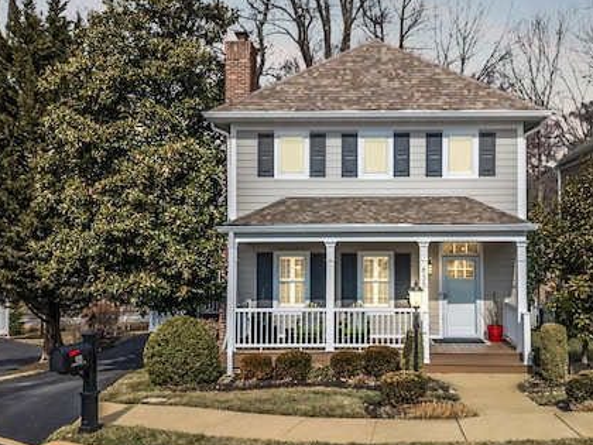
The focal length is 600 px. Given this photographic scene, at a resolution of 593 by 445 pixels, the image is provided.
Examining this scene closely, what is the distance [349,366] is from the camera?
1252 cm

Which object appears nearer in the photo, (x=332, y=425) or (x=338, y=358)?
(x=332, y=425)

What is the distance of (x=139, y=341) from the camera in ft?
82.4

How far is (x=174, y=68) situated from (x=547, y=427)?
12.6 meters

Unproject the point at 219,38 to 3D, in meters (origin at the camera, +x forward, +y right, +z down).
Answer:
(17.86, -2.22, -5.38)

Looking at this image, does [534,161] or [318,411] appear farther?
[534,161]

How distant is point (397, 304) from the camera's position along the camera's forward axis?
1559cm

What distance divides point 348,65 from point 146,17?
5663 mm

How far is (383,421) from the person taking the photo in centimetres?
894

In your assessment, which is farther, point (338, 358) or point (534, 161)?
point (534, 161)

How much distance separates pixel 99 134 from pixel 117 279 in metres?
3.69

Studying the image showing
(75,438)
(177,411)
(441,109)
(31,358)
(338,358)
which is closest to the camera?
(75,438)

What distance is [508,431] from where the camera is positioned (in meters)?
8.13

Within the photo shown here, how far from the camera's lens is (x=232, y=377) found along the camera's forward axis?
13324 mm

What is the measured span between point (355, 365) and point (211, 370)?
2.99 metres

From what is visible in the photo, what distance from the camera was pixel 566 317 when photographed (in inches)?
529

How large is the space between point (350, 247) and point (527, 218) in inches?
184

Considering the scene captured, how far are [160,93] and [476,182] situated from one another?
8.93m

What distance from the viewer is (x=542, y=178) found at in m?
41.6

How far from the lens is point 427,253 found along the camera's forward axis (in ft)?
46.6

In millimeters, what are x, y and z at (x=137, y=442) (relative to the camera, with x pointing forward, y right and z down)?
(8158, -2114, 2955)

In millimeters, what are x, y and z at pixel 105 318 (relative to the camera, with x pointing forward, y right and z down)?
(25400, -7853, 3981)

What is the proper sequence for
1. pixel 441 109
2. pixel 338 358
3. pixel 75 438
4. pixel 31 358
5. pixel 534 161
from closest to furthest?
pixel 75 438 < pixel 338 358 < pixel 441 109 < pixel 31 358 < pixel 534 161
